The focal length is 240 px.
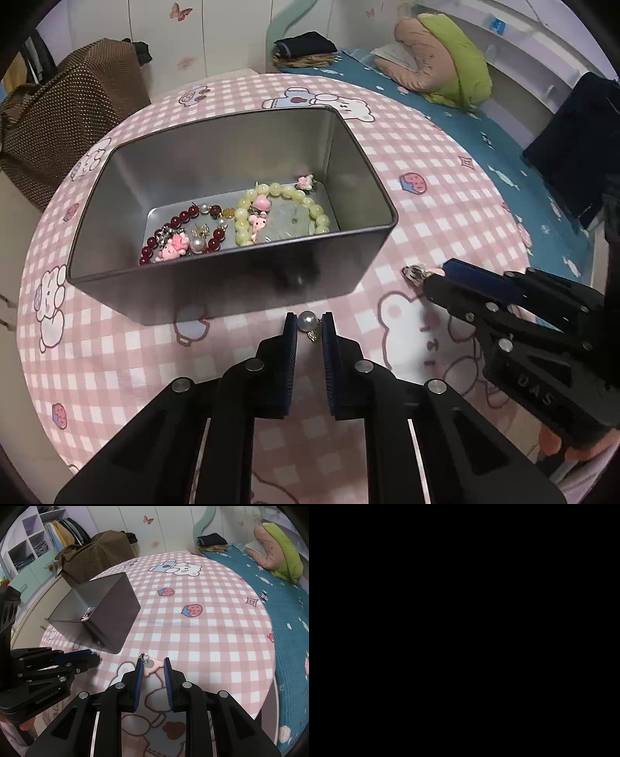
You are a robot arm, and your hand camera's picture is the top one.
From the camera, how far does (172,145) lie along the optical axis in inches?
4.62

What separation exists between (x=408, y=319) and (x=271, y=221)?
10.9 cm

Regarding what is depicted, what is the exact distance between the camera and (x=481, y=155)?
2.565 feet

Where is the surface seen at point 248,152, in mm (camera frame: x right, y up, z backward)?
(-41, 70, -142)

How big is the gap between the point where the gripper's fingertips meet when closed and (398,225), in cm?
9.8

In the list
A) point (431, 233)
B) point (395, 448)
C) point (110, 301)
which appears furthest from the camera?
point (431, 233)

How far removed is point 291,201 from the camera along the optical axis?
6.56 inches

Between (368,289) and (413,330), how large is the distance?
3.9 centimetres

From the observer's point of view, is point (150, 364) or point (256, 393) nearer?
point (256, 393)

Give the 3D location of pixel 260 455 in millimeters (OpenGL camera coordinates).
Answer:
(-27, -104, -94)

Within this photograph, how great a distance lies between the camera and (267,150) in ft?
0.474

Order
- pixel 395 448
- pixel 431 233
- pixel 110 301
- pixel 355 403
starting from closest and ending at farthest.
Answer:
pixel 395 448 < pixel 355 403 < pixel 110 301 < pixel 431 233

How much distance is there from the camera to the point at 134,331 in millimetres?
117

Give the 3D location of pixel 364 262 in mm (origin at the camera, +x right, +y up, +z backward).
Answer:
(23, -1, -106)

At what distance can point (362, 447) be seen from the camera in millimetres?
100

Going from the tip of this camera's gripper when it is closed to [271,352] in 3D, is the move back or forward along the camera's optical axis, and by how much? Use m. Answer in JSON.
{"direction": "back", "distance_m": 0.044}

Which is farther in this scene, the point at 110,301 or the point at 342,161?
the point at 342,161

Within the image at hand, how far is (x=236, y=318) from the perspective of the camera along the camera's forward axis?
13.1 cm

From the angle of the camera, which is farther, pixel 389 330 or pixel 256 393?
pixel 389 330

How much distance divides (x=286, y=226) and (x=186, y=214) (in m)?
0.074

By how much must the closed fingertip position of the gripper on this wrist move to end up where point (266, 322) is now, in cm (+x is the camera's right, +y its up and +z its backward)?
(-2.5, -0.1, -0.1)

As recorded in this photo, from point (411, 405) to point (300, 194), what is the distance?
0.472ft

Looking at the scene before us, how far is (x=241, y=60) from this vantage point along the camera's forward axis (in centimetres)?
103.4

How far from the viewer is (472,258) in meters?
0.164

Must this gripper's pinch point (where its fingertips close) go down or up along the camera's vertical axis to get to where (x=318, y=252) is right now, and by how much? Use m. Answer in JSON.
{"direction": "up", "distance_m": 0.038}

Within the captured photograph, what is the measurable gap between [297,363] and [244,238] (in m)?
0.082

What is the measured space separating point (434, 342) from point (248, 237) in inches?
5.36
